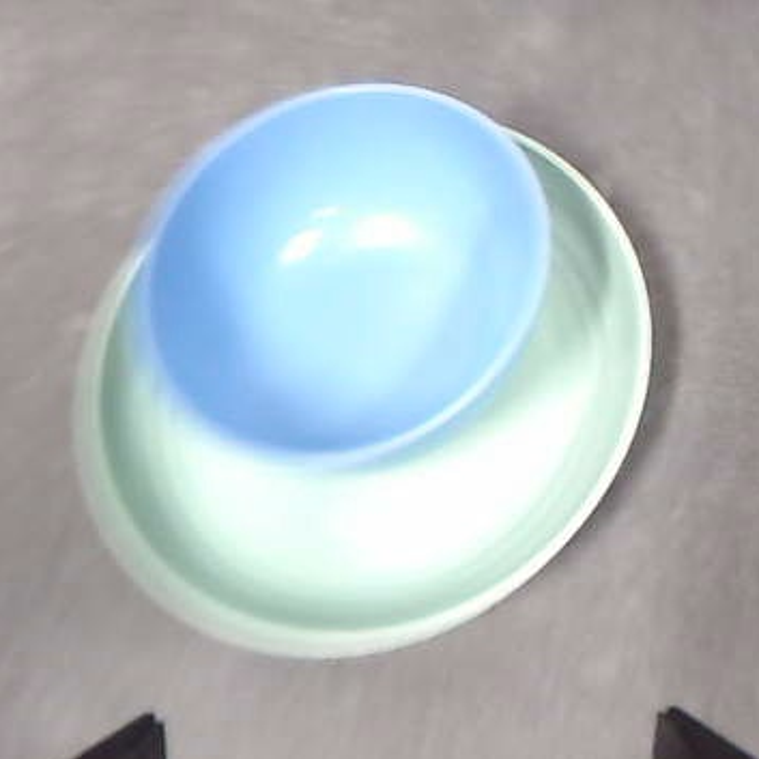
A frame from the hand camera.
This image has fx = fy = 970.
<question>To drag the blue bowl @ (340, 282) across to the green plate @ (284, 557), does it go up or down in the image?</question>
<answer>Down</answer>
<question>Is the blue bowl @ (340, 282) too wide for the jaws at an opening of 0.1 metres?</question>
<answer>Yes</answer>
